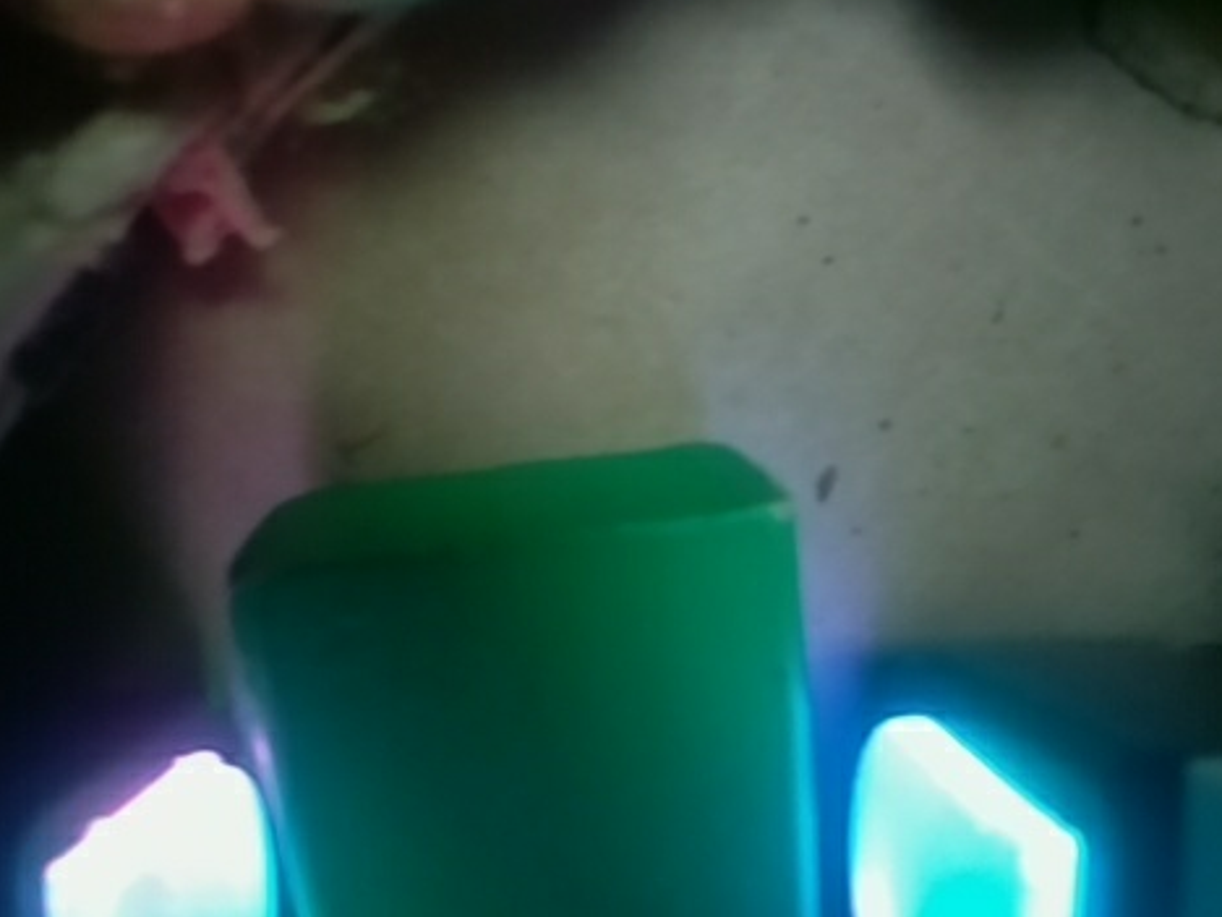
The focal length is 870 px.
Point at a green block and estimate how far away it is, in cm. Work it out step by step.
Pixel: (526, 677)
Edge pixels: (271, 784), (807, 739)
Size in the image = √((807 - 271)² + (784 - 739)²) = 538 px
Real size ≈ 4.0 cm
Distance from the camera = focal length × real size / size in the image = 870 × 4.0 / 538 = 6.5 cm
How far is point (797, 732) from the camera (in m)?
0.063
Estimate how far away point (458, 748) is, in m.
0.061
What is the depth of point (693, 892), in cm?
6.4
